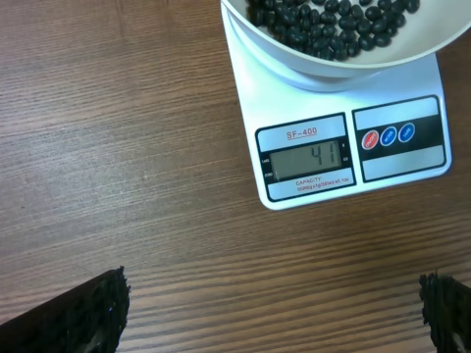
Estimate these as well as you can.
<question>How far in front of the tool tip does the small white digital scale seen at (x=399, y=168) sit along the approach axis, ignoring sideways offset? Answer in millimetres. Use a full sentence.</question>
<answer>Ignoring sideways offset, the small white digital scale seen at (x=399, y=168) is ahead of the fingertips along the tool axis by 151 millimetres.</answer>
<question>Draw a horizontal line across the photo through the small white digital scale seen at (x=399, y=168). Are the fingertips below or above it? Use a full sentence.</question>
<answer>The fingertips appear below the small white digital scale seen at (x=399, y=168) in the photo.</answer>
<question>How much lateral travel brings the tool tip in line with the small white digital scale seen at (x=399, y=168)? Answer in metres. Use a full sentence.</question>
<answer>The left-right offset of the small white digital scale seen at (x=399, y=168) with respect to the end effector is 0.089 metres right.</answer>
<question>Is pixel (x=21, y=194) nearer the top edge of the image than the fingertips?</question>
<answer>Yes.</answer>
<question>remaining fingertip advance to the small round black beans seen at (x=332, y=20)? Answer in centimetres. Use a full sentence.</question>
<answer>Along the tool axis, the small round black beans seen at (x=332, y=20) sits beyond the tool tip by 15.8 centimetres.</answer>
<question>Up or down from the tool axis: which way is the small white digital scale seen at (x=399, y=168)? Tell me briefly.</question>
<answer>Move down.</answer>
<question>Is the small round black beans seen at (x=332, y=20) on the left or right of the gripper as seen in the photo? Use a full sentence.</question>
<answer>In the photo, the small round black beans seen at (x=332, y=20) is found to the right of the gripper.</answer>
